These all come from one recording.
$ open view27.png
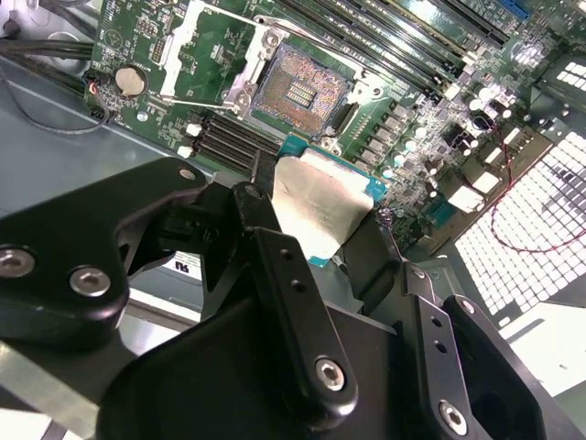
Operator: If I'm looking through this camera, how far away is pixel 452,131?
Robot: 0.28 meters
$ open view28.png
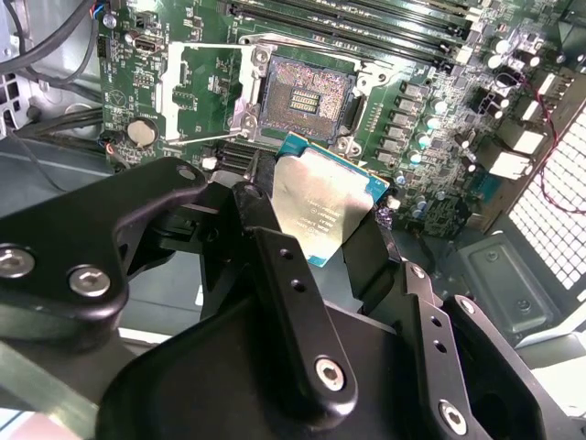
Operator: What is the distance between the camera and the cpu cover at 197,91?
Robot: 0.26 meters
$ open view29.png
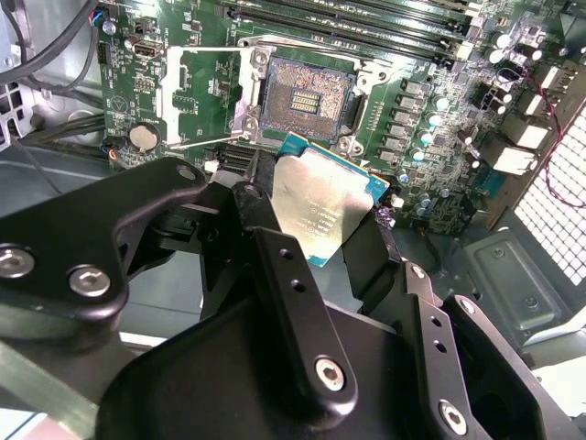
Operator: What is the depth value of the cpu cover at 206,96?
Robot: 0.26 meters
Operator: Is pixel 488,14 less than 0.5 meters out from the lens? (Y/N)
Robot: Y
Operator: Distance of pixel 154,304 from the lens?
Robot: 0.20 meters
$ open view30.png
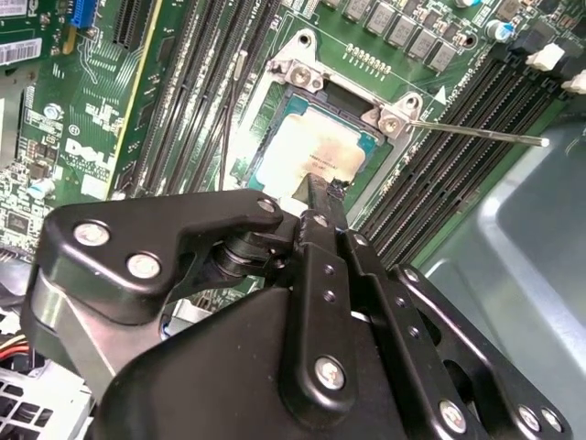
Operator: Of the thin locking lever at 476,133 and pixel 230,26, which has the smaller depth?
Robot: the thin locking lever at 476,133
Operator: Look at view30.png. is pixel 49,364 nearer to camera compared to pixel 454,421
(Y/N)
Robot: N
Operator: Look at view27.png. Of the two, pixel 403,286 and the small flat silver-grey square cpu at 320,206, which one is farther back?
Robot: the small flat silver-grey square cpu at 320,206
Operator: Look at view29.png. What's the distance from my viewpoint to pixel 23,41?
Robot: 0.24 meters
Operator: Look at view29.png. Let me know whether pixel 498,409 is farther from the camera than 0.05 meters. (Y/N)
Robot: Y
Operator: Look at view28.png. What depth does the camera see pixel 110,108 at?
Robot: 0.26 meters
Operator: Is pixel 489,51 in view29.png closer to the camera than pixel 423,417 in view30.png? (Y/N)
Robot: N
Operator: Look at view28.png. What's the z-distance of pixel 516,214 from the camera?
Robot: 0.26 meters
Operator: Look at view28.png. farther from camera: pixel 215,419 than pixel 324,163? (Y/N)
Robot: N
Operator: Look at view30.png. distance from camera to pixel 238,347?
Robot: 0.06 meters
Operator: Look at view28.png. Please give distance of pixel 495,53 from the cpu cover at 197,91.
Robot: 0.20 meters
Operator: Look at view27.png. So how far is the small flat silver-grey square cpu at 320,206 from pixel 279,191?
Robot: 0.02 meters
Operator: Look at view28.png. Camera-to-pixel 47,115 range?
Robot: 0.29 meters
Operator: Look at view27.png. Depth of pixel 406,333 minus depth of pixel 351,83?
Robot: -0.17 meters
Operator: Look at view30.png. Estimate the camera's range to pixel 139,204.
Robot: 0.08 meters
